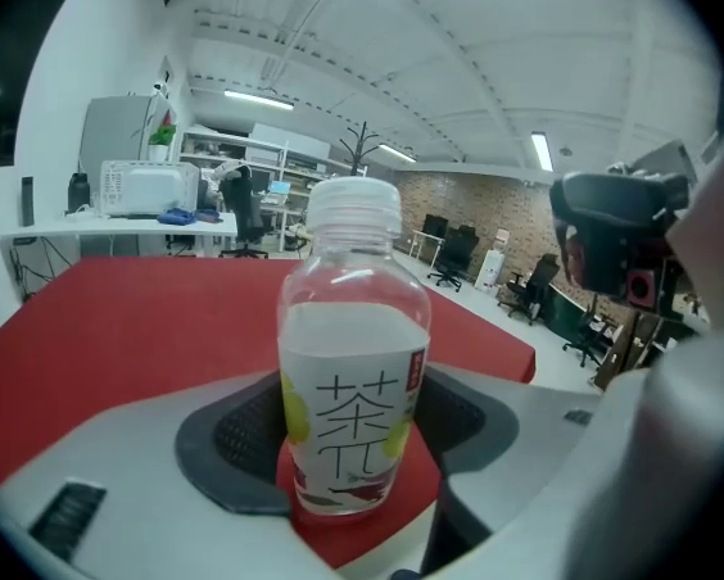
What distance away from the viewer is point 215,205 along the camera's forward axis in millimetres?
2298

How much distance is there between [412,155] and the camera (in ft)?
14.023

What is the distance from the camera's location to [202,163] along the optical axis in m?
2.365

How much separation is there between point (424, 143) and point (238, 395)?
5.319 meters

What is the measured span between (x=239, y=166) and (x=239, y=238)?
2.705ft

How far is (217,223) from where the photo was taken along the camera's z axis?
28.04 inches

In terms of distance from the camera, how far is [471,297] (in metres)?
3.274

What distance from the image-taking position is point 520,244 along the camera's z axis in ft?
10.852

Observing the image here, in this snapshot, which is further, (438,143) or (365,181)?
(438,143)

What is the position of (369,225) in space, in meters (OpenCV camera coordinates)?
(0.003, -0.029, 0.085)

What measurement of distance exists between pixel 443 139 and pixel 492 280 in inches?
122.53

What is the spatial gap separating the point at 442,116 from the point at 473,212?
2240 mm

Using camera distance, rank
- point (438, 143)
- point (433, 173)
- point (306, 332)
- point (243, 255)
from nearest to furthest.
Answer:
point (306, 332) < point (243, 255) < point (438, 143) < point (433, 173)

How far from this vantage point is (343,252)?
0.086m

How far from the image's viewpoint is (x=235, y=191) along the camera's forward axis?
5.586 ft

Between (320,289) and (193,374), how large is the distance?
221 millimetres

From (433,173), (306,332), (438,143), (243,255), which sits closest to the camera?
(306,332)

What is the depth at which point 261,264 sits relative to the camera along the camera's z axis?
0.503 metres

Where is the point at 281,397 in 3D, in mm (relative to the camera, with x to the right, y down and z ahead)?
(-44, 61, 97)

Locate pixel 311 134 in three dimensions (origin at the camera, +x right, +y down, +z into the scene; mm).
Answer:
(-1194, -3801, 3762)

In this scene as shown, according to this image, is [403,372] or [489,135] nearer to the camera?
[403,372]

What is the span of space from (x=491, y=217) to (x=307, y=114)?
4578 millimetres

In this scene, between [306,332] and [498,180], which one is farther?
[498,180]
